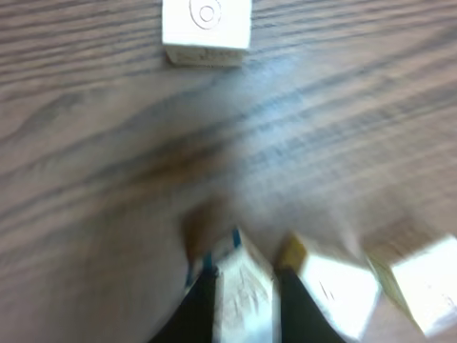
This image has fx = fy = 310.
Q1. To center the block seen at (207, 24) on the gripper's axis, what sideways and vertical motion is required? [mm]
A1. left 11 millimetres and up 71 millimetres

Q2. How should I move, left or right, to get my gripper in line with the cube seen at (420, 260)?
A2. right

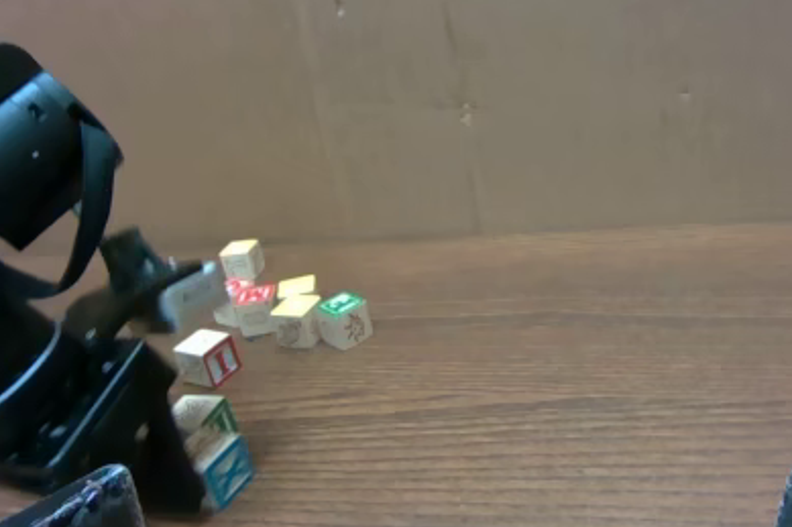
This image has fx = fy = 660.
Q3. How should I move, left or right, to get my gripper in line with the block seen at (345, 312)?
A3. left

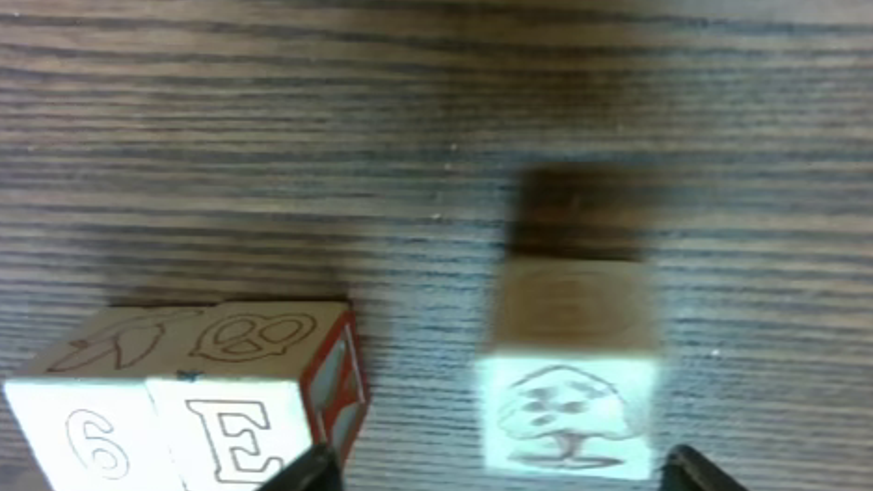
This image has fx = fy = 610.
Q4. How should I move, left or right, to get my gripper in line with the block seen at (568, 367)?
A4. right

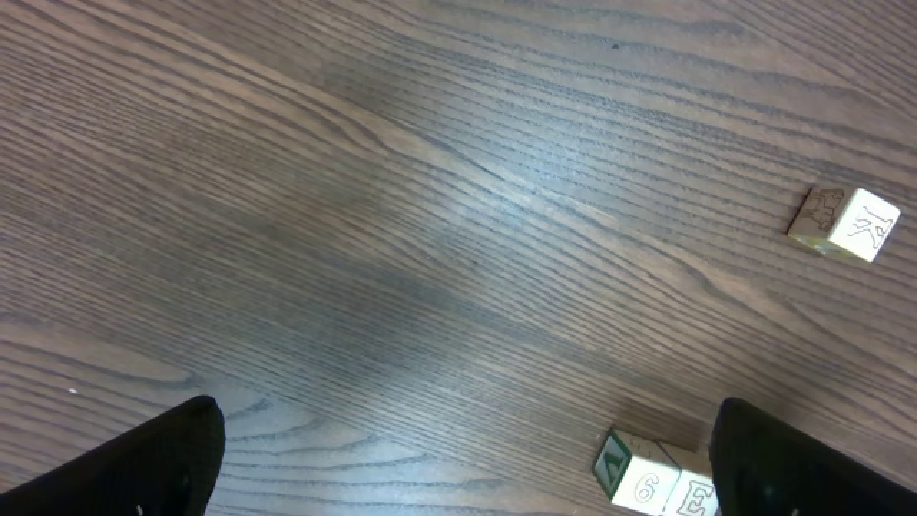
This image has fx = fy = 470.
Q5. How should I move, left or right, to get my gripper in line with the cube seen at (689, 493)?
A5. right

